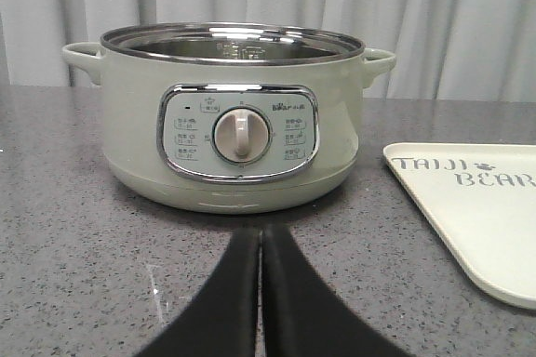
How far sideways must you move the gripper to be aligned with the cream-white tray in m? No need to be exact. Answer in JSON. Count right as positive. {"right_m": 0.22}
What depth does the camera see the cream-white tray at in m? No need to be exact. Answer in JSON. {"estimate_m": 0.42}
